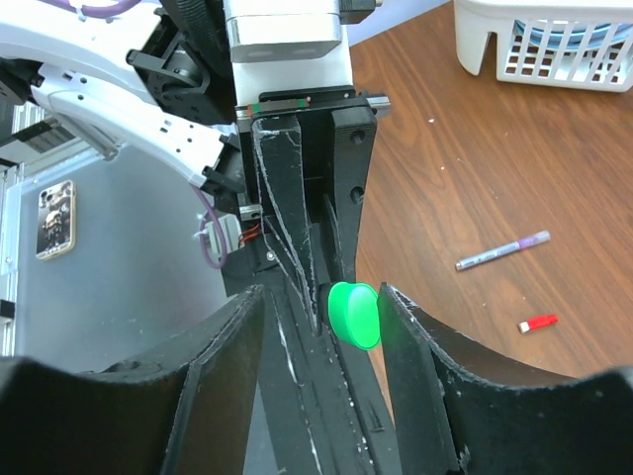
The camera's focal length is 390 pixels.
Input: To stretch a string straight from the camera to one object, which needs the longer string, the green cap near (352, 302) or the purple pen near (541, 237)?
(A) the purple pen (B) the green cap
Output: (A)
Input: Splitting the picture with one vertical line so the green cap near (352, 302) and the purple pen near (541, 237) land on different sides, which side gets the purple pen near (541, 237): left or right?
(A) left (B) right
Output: (B)
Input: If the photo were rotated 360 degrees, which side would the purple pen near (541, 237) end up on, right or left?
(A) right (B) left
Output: (A)
